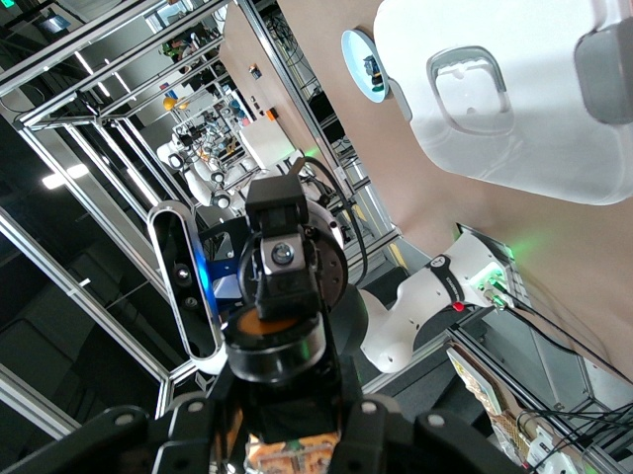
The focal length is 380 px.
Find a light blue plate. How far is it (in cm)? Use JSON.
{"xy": [357, 44], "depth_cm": 89.0}
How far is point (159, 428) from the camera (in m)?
0.113
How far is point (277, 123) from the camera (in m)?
2.869
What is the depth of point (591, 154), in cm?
29.8
